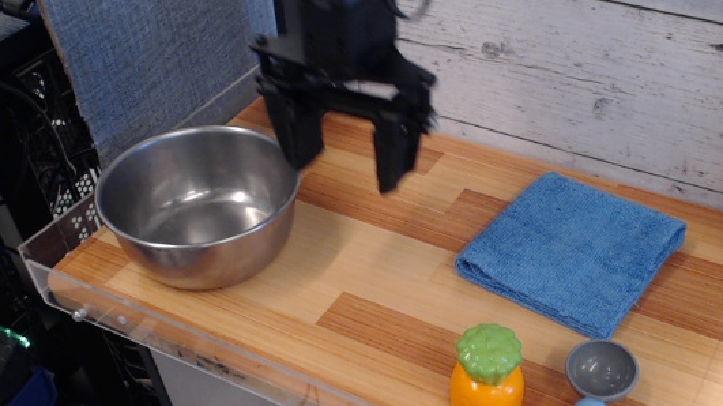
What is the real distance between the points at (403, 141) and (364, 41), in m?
0.051
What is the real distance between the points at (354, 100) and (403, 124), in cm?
3.2
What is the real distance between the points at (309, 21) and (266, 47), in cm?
4.2
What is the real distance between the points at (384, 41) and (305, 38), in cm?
4.2
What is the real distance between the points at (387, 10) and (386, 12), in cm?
0.2
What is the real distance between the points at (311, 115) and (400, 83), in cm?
7.7
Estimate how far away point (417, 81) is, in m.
0.394
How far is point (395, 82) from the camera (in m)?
0.395
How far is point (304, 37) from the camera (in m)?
0.398
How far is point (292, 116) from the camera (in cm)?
43.5
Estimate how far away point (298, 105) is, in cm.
43.8
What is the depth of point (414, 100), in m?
0.407
